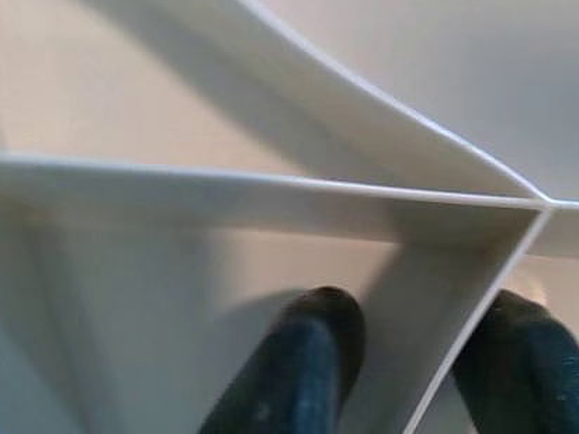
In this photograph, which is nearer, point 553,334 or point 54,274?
point 553,334

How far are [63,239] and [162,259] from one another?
0.02 meters

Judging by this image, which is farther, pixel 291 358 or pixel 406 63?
pixel 406 63

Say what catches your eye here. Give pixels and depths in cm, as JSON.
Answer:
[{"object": "thin diagonal rib", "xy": [496, 268], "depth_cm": 8.4}]

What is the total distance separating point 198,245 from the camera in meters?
0.10

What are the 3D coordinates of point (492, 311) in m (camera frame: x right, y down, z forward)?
(0.029, 0.013, 0.077)

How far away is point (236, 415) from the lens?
0.07 m

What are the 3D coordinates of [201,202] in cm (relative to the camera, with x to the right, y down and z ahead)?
(-1.3, -0.2, 9.0)

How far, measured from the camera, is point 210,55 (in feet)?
0.37

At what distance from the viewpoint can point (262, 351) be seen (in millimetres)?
73

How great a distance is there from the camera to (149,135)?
0.12 m

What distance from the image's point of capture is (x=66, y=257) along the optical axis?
112mm

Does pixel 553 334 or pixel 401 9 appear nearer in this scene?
pixel 553 334

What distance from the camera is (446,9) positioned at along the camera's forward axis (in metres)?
0.12

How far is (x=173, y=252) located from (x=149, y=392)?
0.080 ft

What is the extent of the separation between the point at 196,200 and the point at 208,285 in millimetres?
20

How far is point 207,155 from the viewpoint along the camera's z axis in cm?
11.4

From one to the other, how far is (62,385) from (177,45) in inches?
2.60
